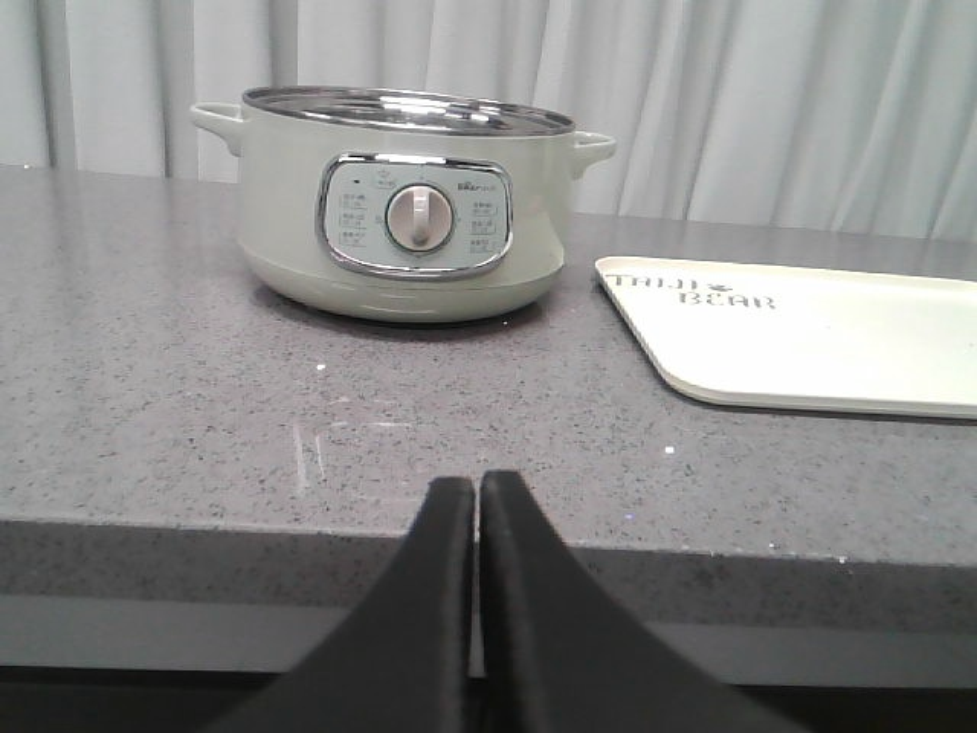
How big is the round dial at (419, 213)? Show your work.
Physical size ≈ 3.9 cm
Opposite edges: (419, 184), (419, 251)
Size in the image = 251 - 184 = 67 px
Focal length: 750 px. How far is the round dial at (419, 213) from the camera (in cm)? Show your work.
Distance from the camera = focal length × physical size / size in the image = 750 × 3.9 / 67 = 43.7 cm
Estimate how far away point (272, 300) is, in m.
0.54
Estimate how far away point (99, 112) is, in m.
0.85
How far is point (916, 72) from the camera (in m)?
0.87
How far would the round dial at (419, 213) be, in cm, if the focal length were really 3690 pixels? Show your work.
Distance from the camera = focal length × physical size / size in the image = 3690 × 3.9 / 67 = 214.8 cm
